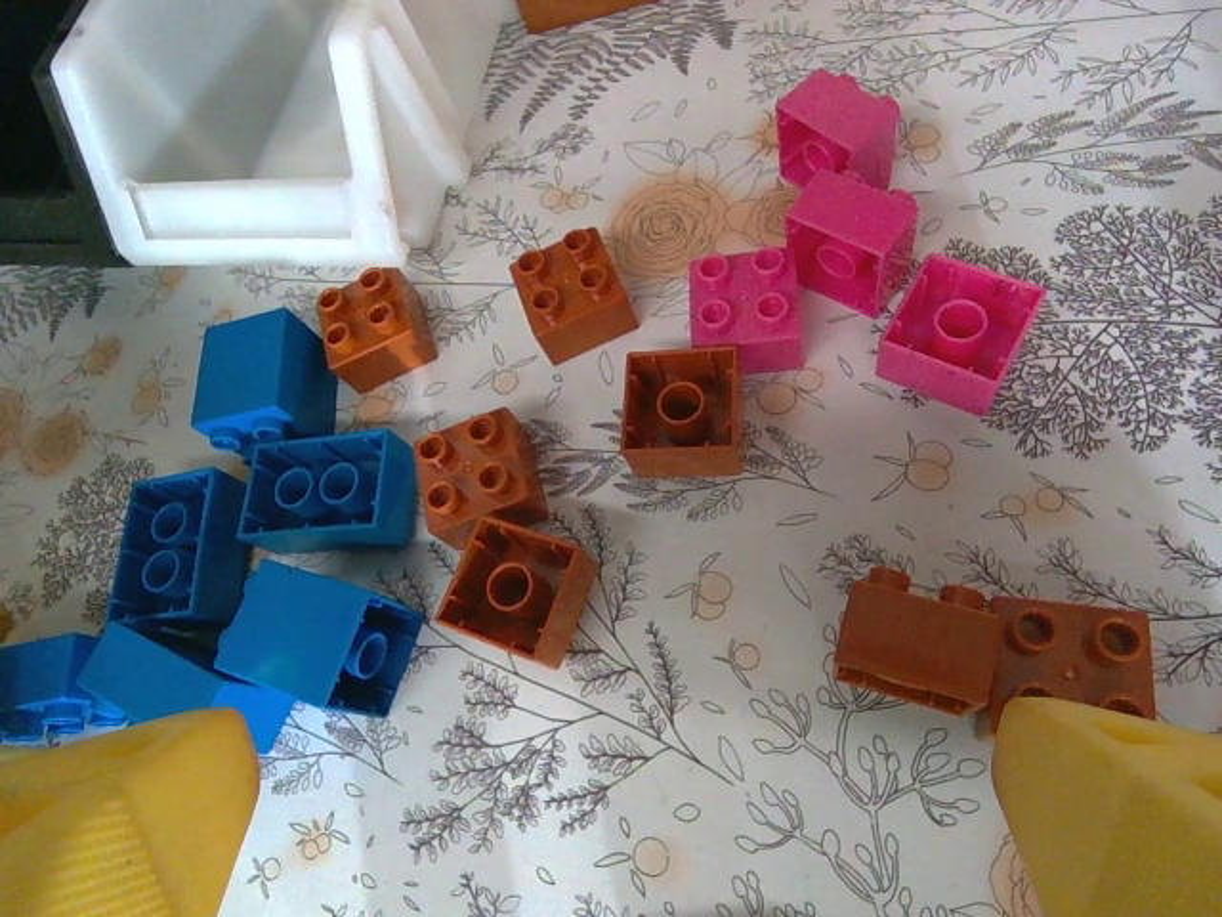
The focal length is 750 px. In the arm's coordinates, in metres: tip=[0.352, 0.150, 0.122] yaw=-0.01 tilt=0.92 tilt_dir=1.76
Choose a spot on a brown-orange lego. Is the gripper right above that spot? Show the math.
Brown-orange lego: pixel (917, 650)
Going straight down, the gripper lands at: (730, 778)
Error right in the image ≈ 0.046 m
Error up in the image ≈ 0.022 m
Image right, in the arm's axes = (cos(yaw), sin(yaw)) = (cos(-0.01), sin(-0.01)) = (1.000, -0.010)
Image up, in the arm's axes = (-sin(yaw), cos(yaw)) = (0.010, 1.000)
Move = error right × image right + error up × image up = 0.046 × (1.000, -0.010) + 0.022 × (0.010, 1.000) = (0.046, 0.022) m
Goal = tip + move = (0.352, 0.150) + (0.046, 0.022) = (0.398, 0.172) m
Length of the move = √(0.046² + 0.022²) = 0.051 m
Lined up (within 0.02 m)? 0.051 ≥ 0.02, so no
